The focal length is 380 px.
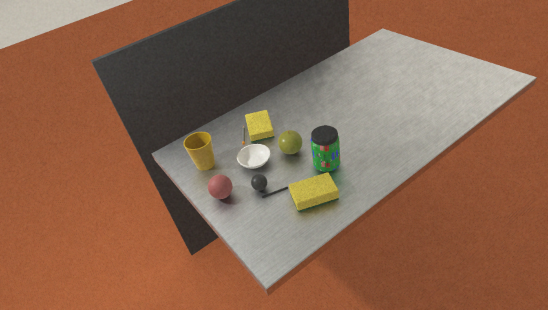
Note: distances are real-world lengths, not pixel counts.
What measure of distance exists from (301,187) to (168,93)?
0.673 metres

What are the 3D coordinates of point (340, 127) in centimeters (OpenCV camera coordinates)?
(19.8, -8.2, 114.2)

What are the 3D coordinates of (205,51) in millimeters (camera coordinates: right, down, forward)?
(-243, -367, 1364)

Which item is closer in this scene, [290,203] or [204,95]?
[290,203]

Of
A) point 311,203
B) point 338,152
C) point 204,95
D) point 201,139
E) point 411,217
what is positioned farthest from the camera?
point 411,217

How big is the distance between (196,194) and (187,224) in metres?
0.739

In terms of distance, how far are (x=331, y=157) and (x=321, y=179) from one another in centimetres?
6.8

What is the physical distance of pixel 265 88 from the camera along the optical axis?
5.305 feet

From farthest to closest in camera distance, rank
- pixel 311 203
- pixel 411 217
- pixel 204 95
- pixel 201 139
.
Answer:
pixel 411 217 → pixel 204 95 → pixel 201 139 → pixel 311 203

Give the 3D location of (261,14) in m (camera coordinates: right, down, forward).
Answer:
(-0.047, -0.525, 1.431)

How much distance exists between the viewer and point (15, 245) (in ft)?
6.729

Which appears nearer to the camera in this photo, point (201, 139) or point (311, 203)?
point (311, 203)

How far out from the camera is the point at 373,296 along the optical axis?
1.548m

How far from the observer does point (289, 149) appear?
3.445 feet

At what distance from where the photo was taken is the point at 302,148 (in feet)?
3.606

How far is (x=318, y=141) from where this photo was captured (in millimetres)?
948

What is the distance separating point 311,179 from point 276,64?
77.4 cm

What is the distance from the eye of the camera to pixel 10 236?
210.7 centimetres

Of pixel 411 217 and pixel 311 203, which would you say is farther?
pixel 411 217

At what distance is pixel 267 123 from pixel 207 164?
8.81 inches

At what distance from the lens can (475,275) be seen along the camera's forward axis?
1.550 m

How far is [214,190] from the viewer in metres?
0.959

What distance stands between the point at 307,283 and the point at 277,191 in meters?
0.807
